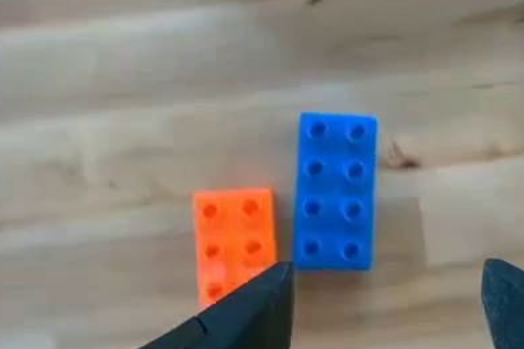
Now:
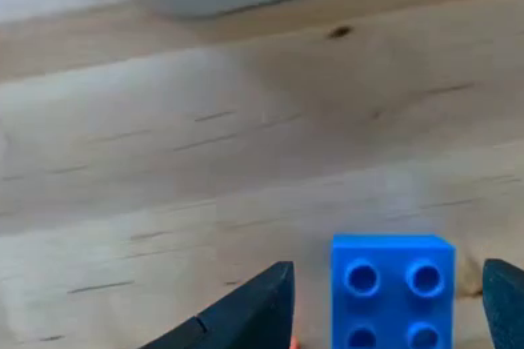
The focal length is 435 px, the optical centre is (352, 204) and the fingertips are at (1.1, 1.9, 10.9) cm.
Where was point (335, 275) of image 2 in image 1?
[300, 131]
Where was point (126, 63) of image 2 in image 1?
[176, 12]
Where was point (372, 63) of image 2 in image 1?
[335, 19]
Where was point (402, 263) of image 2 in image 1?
[343, 123]
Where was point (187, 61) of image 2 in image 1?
[216, 14]
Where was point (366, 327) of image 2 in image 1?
[317, 159]
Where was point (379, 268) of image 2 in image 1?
[329, 125]
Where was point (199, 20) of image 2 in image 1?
out of view
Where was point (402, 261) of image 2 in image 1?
[343, 122]
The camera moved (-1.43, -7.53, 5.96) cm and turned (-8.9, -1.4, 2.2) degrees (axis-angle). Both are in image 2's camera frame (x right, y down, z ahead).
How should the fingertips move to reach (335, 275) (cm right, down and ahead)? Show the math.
Same point in image 1: (300, 131)
Lens distortion: small
With the camera's turn undone = (300, 131) rotated by (8.9, 1.4, -2.2) degrees = (305, 61)
Parallax in y = 61 - 275 = -214 px
Pixels from centre = 61 - 204 = -143 px
Depth = (focal length · move down - pixels from centre · move ahead) / parallax = (435 · (-7.53) - (-143) · 5.96) / (-214) = (-3275.55 - (-852.28)) / (-214) = -2423.27 / (-214) = 11.3 cm
Right of the camera = (x - centre x) · depth / focal length = (335 - 352) · 11.3 / 435 = -0.4 cm
Down from the camera = (y - centre y) · depth / focal length = (275 - 204) · 11.3 / 435 = 1.8 cm
Offset = (right, down, depth) - fingertips = (-0.4, 1.8, 11.3) - (1.1, 1.9, 10.9) = (-1.5, -0.1, 0.4) cm
If I closed now, would that point be between the fingertips? yes
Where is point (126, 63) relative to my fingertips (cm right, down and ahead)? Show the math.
Same point in image 1: (176, 12)
Lens distortion: small
With the camera's turn undone = (176, 12) rotated by (8.9, 1.4, -2.2) degrees = (165, -65)
Parallax in y = -65 - 63 = -128 px
Pixels from centre = -65 - 204 = -269 px
Depth = (focal length · move down - pixels from centre · move ahead) / parallax = (435 · (-7.53) - (-269) · 5.96) / (-128) = (-3275.55 - (-1603.24)) / (-128) = -1672.31 / (-128) = 13.1 cm
Right of the camera = (x - centre x) · depth / focal length = (126 - 352) · 13.1 / 435 = -6.8 cm
Down from the camera = (y - centre y) · depth / focal length = (63 - 204) · 13.1 / 435 = -4.2 cm
Offset = (right, down, depth) - fingertips = (-6.8, -4.2, 13.1) - (1.1, 1.9, 10.9) = (-7.9, -6.1, 2.2) cm
If I closed now, would that point be between the fingertips? no
